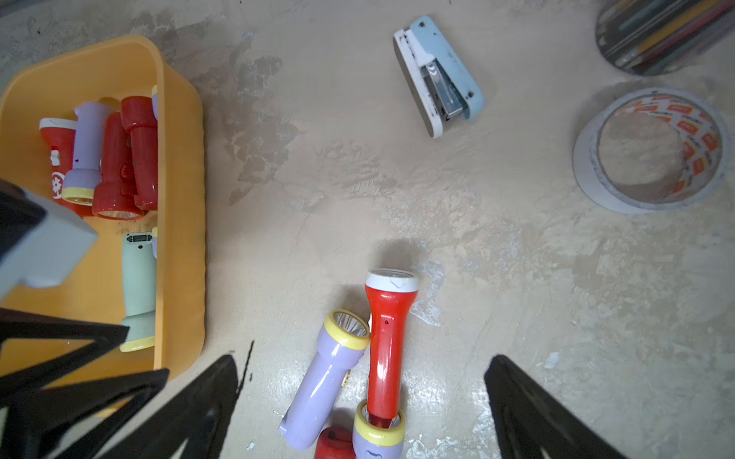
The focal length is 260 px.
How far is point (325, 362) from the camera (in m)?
0.24
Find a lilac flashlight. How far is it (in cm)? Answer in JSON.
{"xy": [343, 340], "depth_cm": 22.7}
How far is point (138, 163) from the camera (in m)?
0.30
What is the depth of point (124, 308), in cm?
33.5
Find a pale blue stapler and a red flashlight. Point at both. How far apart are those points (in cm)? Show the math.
Pale blue stapler: pixel (445, 90), depth ≈ 24.2 cm
Red flashlight: pixel (139, 118), depth ≈ 29.6 cm
Offset in the image plane ≈ 33.5 cm
Depth offset = 29.6 − 24.2 = 5.4 cm
Straight-line distance = √(offset in the image plane² + depth offset²) = √(33.5² + 5.4²) = 33.9 cm
